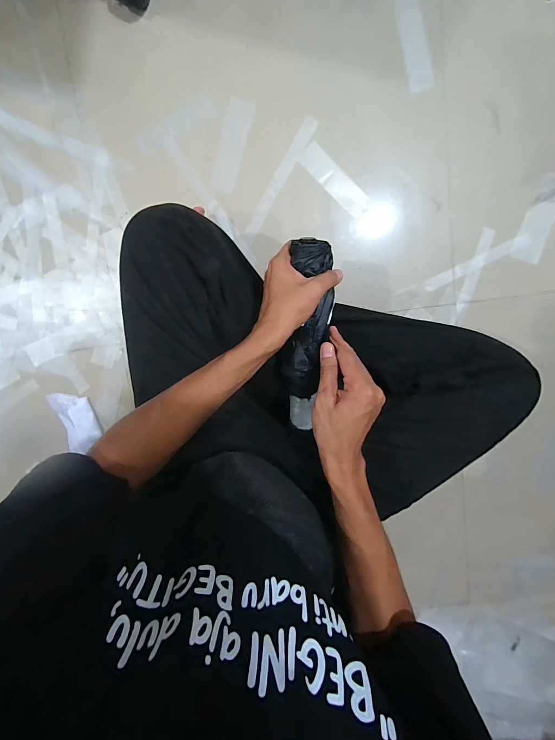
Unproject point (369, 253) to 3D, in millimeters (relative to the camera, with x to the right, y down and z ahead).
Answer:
(159, -205, 539)

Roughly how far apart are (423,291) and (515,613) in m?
0.676

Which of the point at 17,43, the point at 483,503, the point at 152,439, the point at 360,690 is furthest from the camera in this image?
the point at 483,503

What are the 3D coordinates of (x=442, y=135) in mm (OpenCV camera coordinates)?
(268, -385, 494)

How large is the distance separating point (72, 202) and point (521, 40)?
0.762 meters

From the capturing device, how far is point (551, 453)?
63.4 centimetres

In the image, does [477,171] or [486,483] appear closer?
[477,171]

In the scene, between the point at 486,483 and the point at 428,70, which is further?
the point at 486,483

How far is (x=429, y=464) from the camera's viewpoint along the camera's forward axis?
0.461 meters

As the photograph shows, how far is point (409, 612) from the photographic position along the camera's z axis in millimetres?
381

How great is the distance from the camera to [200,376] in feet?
1.145

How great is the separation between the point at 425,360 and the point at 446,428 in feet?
0.316

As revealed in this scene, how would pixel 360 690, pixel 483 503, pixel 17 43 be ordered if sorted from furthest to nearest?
pixel 483 503 > pixel 17 43 > pixel 360 690

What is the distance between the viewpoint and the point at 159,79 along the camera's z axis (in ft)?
1.543

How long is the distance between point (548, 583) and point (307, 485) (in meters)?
0.610

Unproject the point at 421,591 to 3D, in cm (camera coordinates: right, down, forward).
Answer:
(29.6, 45.1, 70.7)

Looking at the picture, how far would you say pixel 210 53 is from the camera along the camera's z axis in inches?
18.41

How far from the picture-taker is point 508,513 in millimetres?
651

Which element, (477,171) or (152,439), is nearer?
(152,439)

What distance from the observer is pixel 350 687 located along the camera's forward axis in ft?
0.831

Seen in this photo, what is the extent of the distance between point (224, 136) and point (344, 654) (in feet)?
2.178

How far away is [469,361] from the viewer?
0.421m

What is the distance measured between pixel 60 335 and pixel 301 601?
0.559m
